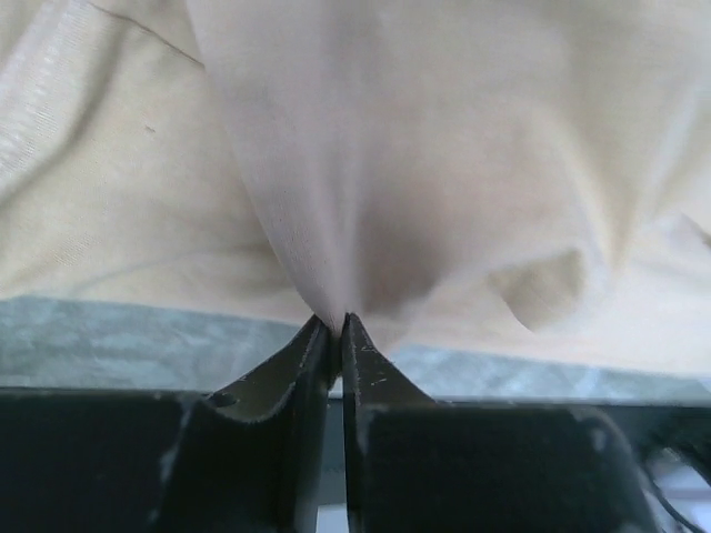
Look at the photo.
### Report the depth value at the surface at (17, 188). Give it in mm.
118 millimeters

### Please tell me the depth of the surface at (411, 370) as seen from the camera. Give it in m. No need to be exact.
0.24 meters

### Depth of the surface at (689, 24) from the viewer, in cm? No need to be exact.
12 centimeters

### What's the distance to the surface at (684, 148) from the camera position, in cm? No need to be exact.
16 centimeters

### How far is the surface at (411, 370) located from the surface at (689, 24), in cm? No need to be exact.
18 centimeters

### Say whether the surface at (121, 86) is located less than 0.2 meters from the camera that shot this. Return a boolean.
True

